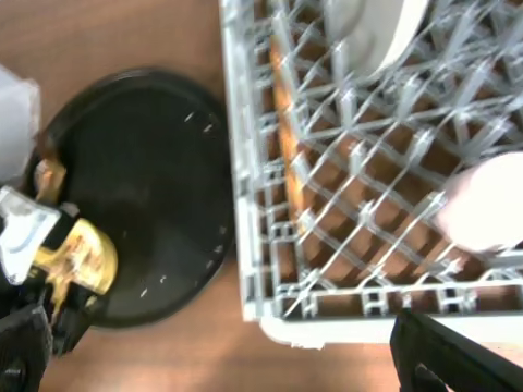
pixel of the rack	[236, 163]
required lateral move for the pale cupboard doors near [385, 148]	Not in view
